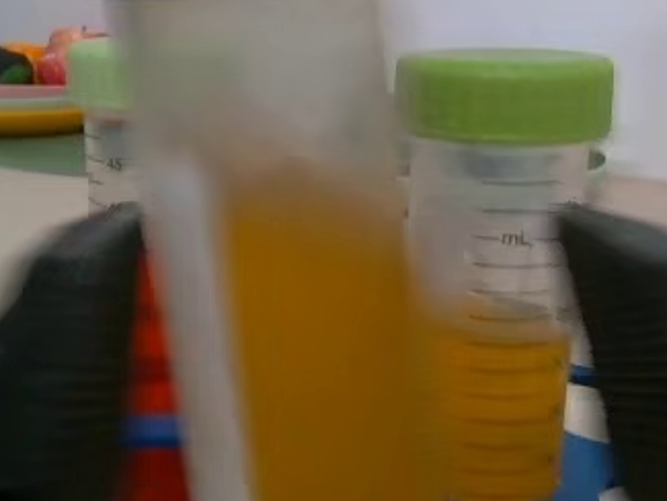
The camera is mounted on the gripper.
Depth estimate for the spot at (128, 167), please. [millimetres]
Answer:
142 mm
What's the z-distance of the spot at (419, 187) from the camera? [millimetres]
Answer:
123 mm
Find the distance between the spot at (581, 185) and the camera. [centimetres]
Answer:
11.7 cm
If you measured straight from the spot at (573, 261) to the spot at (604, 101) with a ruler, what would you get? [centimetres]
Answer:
3.4 cm
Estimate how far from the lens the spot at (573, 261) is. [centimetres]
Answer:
9.2 cm
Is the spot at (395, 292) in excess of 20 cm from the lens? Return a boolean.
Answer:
false
